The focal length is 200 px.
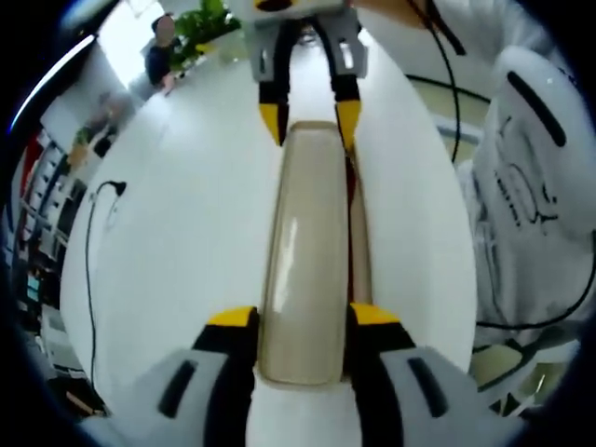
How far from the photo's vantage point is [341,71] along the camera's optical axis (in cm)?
11.9

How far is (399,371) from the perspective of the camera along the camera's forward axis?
4.6 cm

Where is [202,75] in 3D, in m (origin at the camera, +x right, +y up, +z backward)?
(-0.397, 0.572, -0.525)

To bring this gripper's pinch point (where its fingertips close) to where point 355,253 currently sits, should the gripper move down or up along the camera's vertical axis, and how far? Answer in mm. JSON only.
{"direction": "up", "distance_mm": 24}

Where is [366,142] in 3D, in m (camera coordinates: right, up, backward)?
(0.074, 0.094, -0.208)

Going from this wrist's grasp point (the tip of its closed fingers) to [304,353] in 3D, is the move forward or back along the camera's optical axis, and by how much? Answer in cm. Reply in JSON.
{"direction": "back", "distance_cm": 2.3}

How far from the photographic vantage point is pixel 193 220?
8.10 inches

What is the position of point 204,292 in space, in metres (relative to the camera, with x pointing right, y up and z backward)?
(-0.098, -0.070, -0.165)

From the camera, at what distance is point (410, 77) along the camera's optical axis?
5.012ft

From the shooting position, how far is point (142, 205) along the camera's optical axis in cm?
24.5

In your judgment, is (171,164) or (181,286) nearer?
(181,286)

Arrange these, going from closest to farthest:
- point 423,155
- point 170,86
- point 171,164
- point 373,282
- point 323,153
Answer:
point 373,282 → point 323,153 → point 423,155 → point 171,164 → point 170,86

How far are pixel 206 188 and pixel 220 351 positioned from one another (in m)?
0.21

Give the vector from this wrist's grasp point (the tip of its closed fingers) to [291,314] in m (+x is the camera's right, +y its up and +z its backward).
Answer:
(-0.005, -0.008, 0.011)

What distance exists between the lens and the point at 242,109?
0.29 metres

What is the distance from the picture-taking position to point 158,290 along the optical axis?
0.17 metres

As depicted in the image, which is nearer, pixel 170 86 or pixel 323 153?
pixel 323 153

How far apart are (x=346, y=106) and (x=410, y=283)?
15.4cm

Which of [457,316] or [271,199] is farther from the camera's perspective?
[271,199]

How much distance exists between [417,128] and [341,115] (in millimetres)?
143

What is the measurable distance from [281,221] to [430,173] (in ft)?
0.55

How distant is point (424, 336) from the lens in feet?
0.38

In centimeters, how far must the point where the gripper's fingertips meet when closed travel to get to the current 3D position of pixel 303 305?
0.9

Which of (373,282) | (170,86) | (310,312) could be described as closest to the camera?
(310,312)

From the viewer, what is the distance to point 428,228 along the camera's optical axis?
6.01 inches

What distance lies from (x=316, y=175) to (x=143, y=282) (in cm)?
25.1

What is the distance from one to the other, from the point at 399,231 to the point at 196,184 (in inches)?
9.66
